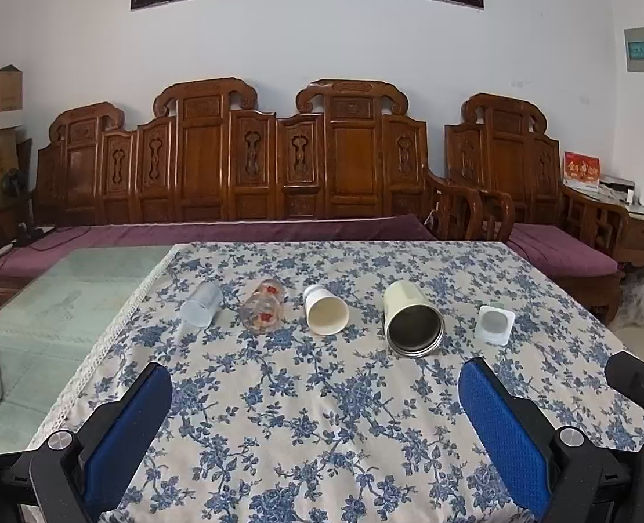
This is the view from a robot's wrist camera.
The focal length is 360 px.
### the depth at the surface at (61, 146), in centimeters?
150.9 cm

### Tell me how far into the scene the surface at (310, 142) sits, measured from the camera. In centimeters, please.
157.4 cm

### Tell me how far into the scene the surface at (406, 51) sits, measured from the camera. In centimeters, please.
148.3 cm

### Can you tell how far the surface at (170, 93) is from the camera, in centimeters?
148.3 cm

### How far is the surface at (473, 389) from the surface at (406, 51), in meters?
1.776 m

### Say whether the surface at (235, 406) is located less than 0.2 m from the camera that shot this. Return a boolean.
False

